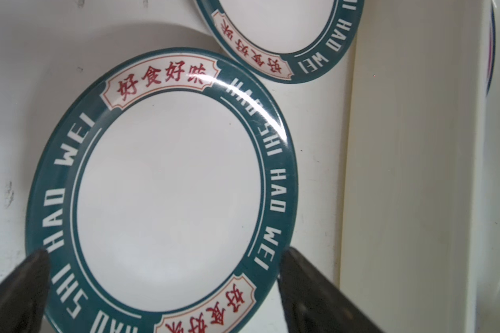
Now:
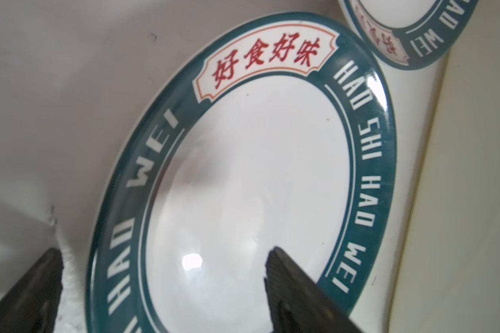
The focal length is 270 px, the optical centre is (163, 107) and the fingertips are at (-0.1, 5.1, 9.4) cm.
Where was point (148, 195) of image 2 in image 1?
[76, 173]
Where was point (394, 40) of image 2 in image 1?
[282, 62]
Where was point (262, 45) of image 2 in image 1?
[155, 70]
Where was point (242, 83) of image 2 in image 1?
[147, 97]
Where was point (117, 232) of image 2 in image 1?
[49, 195]
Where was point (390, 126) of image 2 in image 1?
[283, 127]
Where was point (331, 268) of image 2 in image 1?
[252, 248]
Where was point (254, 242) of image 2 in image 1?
[176, 220]
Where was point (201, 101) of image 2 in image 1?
[112, 109]
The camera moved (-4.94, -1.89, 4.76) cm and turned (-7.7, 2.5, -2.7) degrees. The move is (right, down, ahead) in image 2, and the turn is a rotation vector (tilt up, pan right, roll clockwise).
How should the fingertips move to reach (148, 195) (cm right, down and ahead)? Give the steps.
In image 1: (76, 173)
Lens distortion: small
Corrected for the turn = (76, 173) rotated by (7.7, -2.5, 2.7) degrees = (63, 132)
Disparity in x = 63 - 148 = -85 px
Pixels from centre = 63 - 163 = -100 px
Depth = (focal length * move right - pixels from centre * move ahead) / disparity = (270 * (-4.94) - (-100) * 4.76) / (-85) = (-1333.8 - (-476)) / (-85) = -857.8 / (-85) = 10.1 cm
Right of the camera ≈ -0.5 cm
Down from the camera ≈ 3.1 cm
From the fingertips = (right, down, depth) - fingertips = (-0.5, 3.1, 10.1) - (-0.1, 5.1, 9.4) = (-0.4, -2.0, 0.7) cm
Between the fingers? maybe
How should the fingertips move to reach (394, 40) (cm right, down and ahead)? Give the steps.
In image 1: (282, 62)
Lens distortion: small
Corrected for the turn = (282, 62) rotated by (7.7, -2.5, 2.7) degrees = (274, 30)
Disparity in x = 274 - 394 = -120 px
Pixels from centre = 274 - 163 = 111 px
Depth = (focal length * move right - pixels from centre * move ahead) / disparity = (270 * (-4.94) - 111 * 4.76) / (-120) = (-1333.8 - 528.36) / (-120) = -1862.16 / (-120) = 15.5 cm
Right of the camera ≈ 13.4 cm
Down from the camera ≈ -3.6 cm
From the fingertips = (right, down, depth) - fingertips = (13.4, -3.6, 15.5) - (-0.1, 5.1, 9.4) = (13.5, -8.7, 6.1) cm
Between the fingers? no
